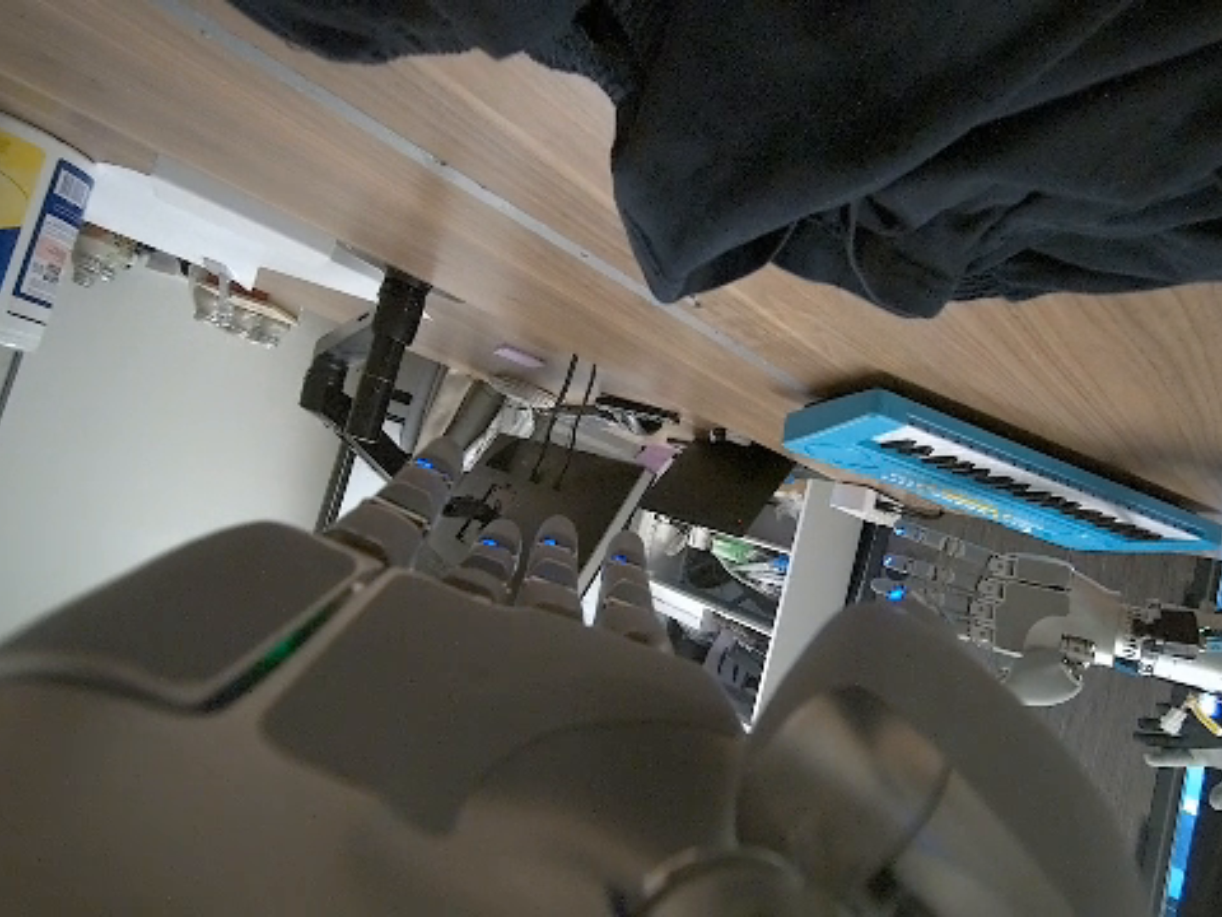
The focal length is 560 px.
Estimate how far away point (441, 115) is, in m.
0.286
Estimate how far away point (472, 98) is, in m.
0.267
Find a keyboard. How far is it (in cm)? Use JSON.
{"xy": [871, 434], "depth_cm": 49.6}
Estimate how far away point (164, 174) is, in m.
0.474
